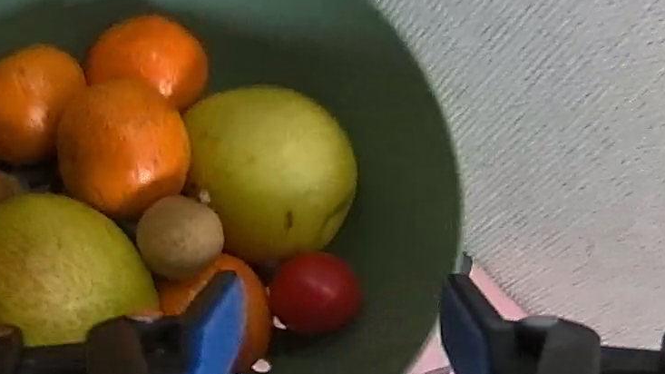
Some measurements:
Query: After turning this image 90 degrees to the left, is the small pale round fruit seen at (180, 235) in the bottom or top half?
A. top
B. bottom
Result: B
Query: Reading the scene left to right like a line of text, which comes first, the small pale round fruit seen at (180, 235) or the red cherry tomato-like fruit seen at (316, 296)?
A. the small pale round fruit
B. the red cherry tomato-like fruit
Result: A
